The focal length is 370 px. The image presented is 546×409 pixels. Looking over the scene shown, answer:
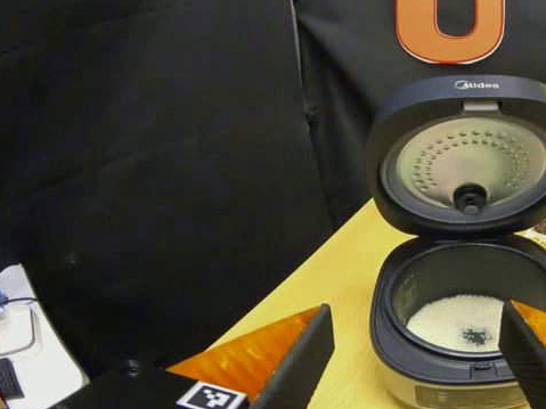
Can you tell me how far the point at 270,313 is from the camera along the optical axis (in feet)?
1.905

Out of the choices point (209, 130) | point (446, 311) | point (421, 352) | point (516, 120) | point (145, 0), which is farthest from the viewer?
point (209, 130)

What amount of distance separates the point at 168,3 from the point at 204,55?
6.69 inches

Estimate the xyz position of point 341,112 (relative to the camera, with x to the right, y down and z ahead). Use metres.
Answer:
(0.181, -0.287, 0.959)

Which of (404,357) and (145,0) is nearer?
(404,357)

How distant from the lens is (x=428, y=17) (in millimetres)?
694

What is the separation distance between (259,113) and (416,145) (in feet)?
2.143

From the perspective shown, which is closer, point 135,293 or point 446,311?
point 446,311

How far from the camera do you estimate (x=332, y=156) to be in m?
1.053

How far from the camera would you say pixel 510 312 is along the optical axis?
0.117m

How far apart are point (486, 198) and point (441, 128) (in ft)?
0.436

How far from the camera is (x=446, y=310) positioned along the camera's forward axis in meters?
0.429

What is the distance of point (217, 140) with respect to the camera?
0.884 m

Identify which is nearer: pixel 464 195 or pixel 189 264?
pixel 464 195

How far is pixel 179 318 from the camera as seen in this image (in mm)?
963

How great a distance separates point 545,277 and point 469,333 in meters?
0.128

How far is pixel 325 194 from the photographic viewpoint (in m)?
1.135

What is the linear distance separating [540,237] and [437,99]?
501mm

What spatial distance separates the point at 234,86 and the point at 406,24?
0.456 metres

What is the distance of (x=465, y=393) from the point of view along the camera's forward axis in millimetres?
263

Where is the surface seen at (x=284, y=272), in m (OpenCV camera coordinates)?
(0.025, 0.240, 1.131)

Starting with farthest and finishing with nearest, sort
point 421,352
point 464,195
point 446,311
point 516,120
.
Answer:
point 446,311 → point 464,195 → point 421,352 → point 516,120

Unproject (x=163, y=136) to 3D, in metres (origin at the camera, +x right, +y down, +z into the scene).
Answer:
(-0.264, -0.162, 0.808)
